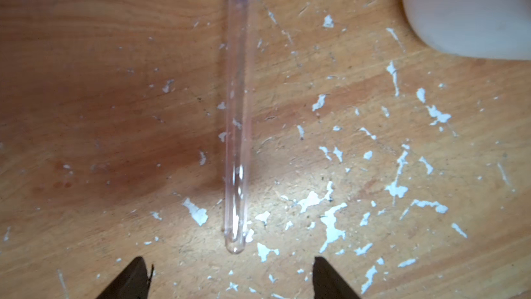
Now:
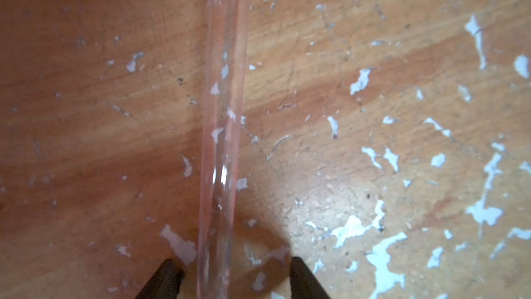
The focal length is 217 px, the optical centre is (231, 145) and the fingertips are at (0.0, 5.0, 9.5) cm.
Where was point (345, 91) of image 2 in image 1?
[309, 108]
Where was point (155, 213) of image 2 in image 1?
[179, 190]
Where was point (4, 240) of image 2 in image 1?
[71, 209]
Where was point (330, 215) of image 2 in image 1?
[298, 191]
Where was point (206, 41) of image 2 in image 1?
[217, 73]
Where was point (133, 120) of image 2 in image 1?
[166, 125]
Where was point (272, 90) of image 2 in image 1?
[261, 107]
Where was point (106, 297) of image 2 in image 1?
[143, 248]
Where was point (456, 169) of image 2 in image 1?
[379, 161]
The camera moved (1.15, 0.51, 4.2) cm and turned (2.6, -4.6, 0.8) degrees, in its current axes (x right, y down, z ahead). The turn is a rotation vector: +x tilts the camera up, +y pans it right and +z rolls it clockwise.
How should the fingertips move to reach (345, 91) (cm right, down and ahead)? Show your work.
Same point in image 1: (309, 108)
Lens distortion: small
Without the rotation = (309, 108) rotated by (-2.6, 4.6, -0.8) degrees = (328, 116)
Shift in y = 116 - 91 = 25 px
Pixels from centre = 116 - 145 = -29 px
Depth = (focal length × move down - pixels from centre × move ahead) / shift = (217 × 0.51 - (-29) × 4.2) / 25 = (110.67 - (-121.8)) / 25 = 232.47 / 25 = 9.3 cm
Right of the camera = (x - centre x) × depth / focal length = (345 - 231) × 9.3 / 217 = 4.9 cm
Down from the camera = (y - centre y) × depth / focal length = (91 - 145) × 9.3 / 217 = -2.3 cm
From the fingertips = (right, down, depth) - fingertips = (4.9, -2.3, 9.3) - (0.0, 5.0, 9.5) = (4.9, -7.3, -0.2) cm
Is that point where the fingertips would close? no
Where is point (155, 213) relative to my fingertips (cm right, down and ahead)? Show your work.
Same point in image 1: (179, 190)
Lens distortion: small
Without the rotation = (179, 190) rotated by (-2.6, 4.6, -0.8) degrees = (197, 200)
Shift in x = 197 - 155 = 42 px
Pixels from centre = 197 - 231 = -34 px
Depth = (focal length × move right - pixels from centre × move ahead) / shift = (217 × 1.15 - (-34) × 4.2) / 42 = (249.55 - (-142.8)) / 42 = 392.35 / 42 = 9.3 cm
Right of the camera = (x - centre x) × depth / focal length = (155 - 231) × 9.3 / 217 = -3.3 cm
Down from the camera = (y - centre y) × depth / focal length = (213 - 145) × 9.3 / 217 = 2.9 cm
From the fingertips = (right, down, depth) - fingertips = (-3.3, 2.9, 9.3) - (0.0, 5.0, 9.5) = (-3.3, -2.1, -0.2) cm
Is that point where the fingertips would close? no
